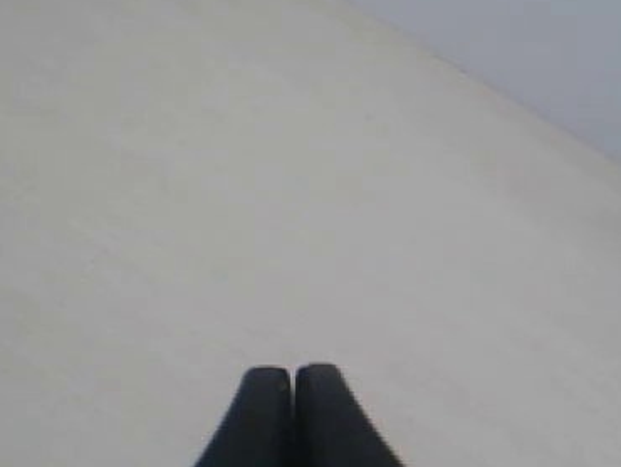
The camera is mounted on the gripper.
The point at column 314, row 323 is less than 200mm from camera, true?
No
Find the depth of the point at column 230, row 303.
361mm
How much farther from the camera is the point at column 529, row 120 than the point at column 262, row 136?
207mm
